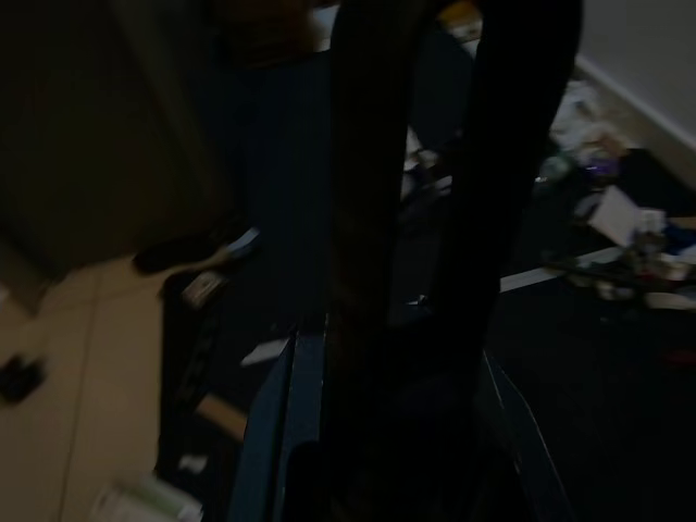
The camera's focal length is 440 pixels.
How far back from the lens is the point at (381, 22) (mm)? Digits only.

63

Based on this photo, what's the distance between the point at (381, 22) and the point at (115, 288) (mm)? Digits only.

1248

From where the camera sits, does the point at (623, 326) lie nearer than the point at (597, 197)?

Yes.

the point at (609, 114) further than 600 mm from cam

Yes.

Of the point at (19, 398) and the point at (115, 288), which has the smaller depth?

point at (19, 398)

